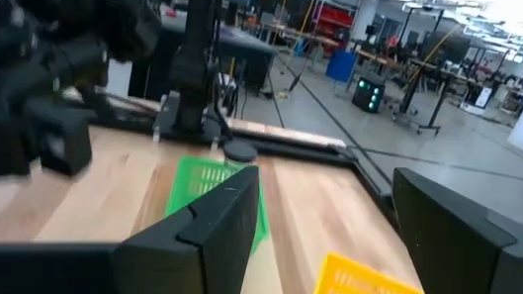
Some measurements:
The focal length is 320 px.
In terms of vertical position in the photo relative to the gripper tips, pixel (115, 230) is further down.
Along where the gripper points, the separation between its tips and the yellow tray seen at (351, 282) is 6.8 inches.
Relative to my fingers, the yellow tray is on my right.
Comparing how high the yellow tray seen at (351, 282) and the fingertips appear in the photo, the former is lower.
